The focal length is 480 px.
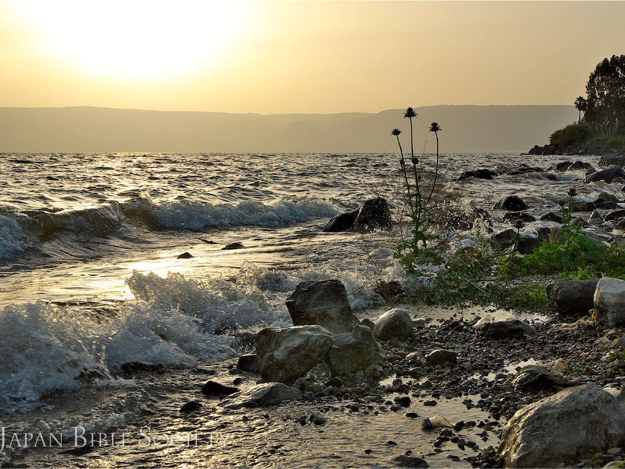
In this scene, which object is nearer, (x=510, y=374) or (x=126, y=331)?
(x=510, y=374)

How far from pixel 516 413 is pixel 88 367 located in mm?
3173

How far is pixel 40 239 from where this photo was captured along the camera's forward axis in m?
9.74

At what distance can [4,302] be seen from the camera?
5.61m

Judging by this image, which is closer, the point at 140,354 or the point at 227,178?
the point at 140,354

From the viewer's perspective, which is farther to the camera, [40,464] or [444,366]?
[444,366]

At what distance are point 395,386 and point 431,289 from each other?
2.58 meters

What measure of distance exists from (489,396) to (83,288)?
17.3ft

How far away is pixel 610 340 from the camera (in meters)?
3.64

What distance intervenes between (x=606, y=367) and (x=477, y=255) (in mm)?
2915

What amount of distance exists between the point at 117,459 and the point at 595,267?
5347 mm

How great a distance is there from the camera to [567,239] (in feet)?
20.4

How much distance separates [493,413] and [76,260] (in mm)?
7900

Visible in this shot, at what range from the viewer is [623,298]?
12.8 feet

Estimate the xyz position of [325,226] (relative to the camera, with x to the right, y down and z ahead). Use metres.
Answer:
(0.36, -0.21, 12.71)

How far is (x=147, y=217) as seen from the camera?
13.0 m

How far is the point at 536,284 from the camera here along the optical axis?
547cm

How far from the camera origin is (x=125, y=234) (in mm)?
11534

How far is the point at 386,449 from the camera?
8.97 feet

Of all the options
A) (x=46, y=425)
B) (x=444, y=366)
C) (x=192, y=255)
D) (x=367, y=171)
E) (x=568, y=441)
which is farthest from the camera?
(x=367, y=171)

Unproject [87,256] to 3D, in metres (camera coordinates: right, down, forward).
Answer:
(-4.26, 0.42, 9.11)

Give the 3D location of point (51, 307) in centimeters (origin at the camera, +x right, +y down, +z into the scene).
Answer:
(-234, 66, 433)

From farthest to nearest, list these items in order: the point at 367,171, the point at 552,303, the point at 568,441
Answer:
1. the point at 367,171
2. the point at 552,303
3. the point at 568,441
